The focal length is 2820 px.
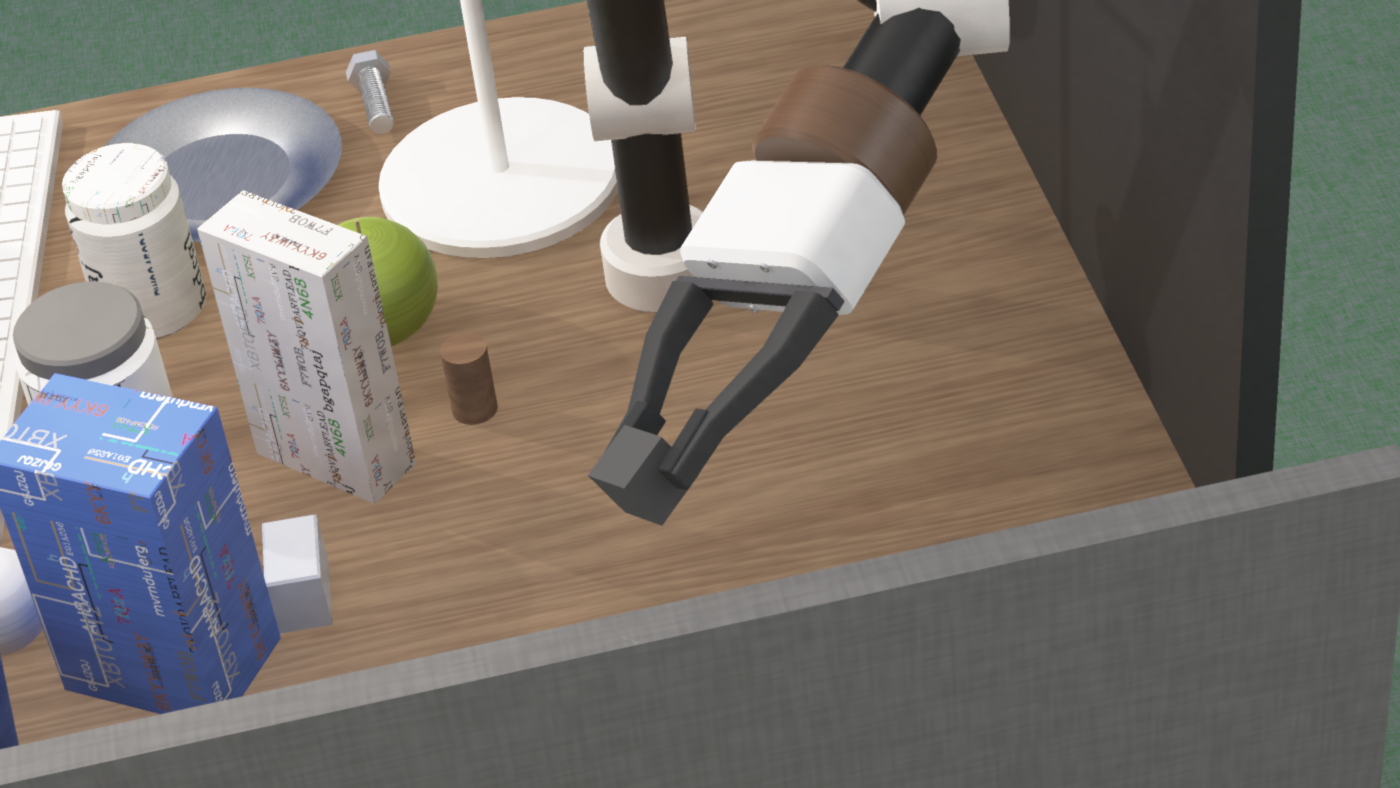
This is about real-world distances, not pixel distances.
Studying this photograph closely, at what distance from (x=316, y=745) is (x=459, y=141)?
0.66 meters

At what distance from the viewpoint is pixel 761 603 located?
1.20 metres

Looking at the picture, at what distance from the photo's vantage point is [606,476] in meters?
1.18

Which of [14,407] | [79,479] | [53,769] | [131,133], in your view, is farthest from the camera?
[131,133]

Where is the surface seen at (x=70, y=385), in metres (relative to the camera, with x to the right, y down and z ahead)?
(-0.311, -0.004, 1.394)

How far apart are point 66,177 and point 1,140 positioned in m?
0.21

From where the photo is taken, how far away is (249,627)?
4.742 ft

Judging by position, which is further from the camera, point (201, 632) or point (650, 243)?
point (650, 243)

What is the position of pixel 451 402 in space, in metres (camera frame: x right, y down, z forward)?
(-0.140, 0.005, 1.591)

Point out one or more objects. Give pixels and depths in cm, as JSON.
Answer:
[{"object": "box", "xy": [309, 344], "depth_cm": 149.0}, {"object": "cube", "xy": [637, 475], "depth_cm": 117.2}]

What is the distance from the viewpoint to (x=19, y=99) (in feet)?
10.66

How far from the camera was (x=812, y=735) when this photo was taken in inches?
49.24

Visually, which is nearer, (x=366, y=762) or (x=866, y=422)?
(x=366, y=762)

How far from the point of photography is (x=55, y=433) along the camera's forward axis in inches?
53.84

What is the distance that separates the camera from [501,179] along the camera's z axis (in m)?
1.74

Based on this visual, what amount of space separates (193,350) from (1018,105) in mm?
519

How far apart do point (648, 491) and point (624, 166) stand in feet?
1.50

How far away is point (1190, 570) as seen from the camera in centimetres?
123.4
